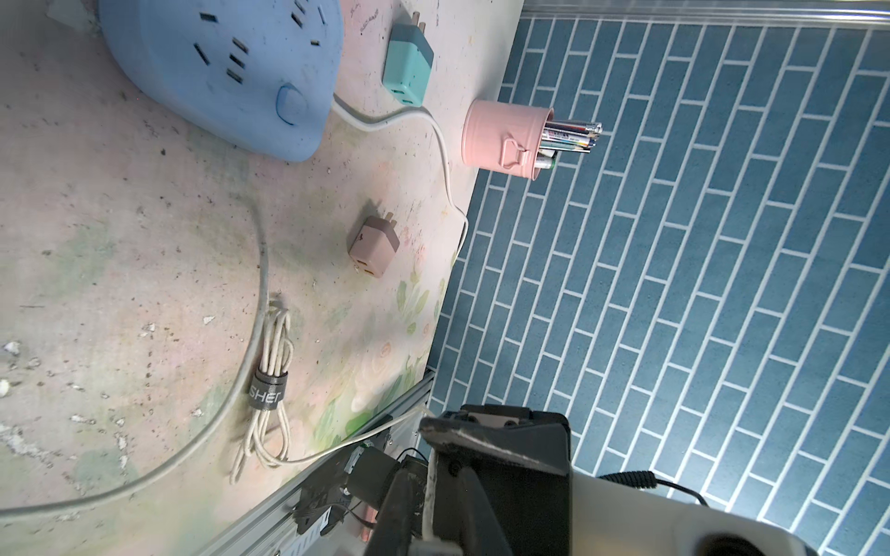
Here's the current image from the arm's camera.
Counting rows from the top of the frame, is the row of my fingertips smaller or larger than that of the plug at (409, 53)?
The row number is larger for the fingertips.
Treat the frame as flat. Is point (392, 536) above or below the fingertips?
In the frame, point (392, 536) is below the fingertips.
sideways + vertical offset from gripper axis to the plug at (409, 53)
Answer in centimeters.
Go 2.1cm left and 14.2cm up.
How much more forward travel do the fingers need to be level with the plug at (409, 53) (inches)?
The plug at (409, 53) is 10.1in ahead.
